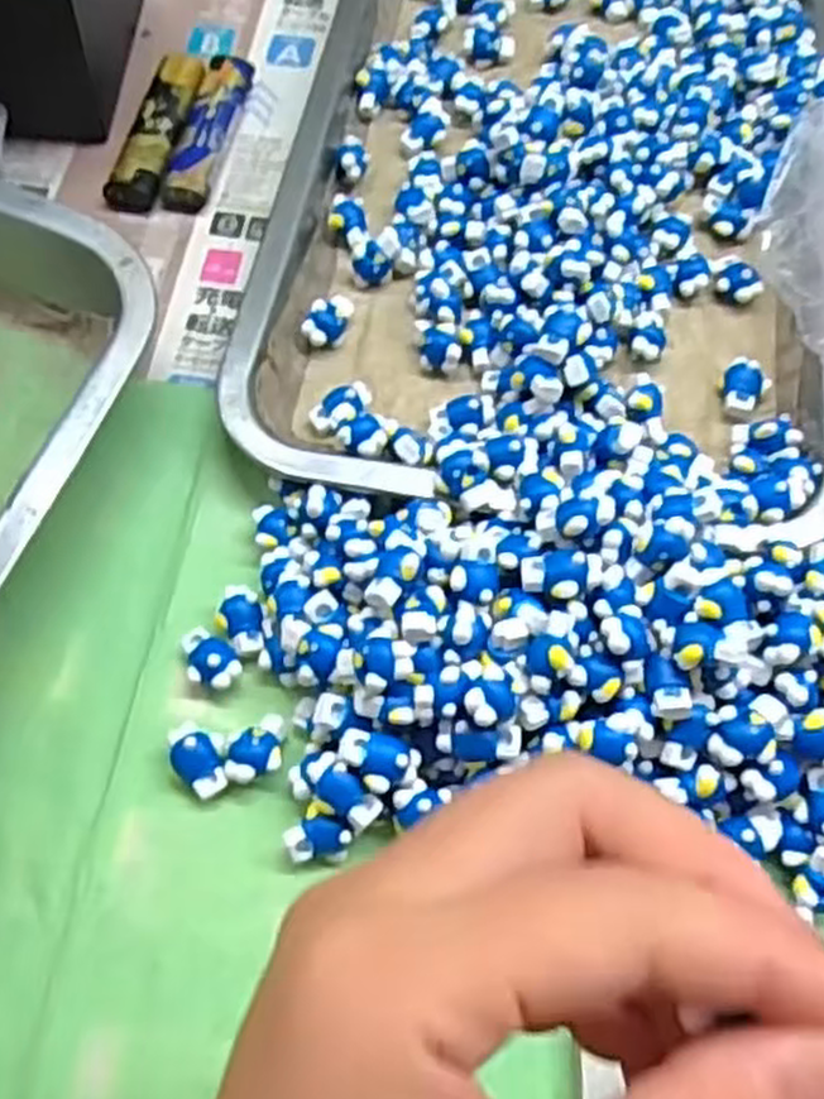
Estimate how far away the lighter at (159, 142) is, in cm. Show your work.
Edges: (186, 53), (122, 212)
Physical size ≈ 7.1 cm
Size in the image = √((186 - 122)² + (212 - 53)²) = 171 px
Focal length ≈ 980 px
Depth = focal length · physical size / size in the image = 980 · 7.1 / 171 = 40.7 cm
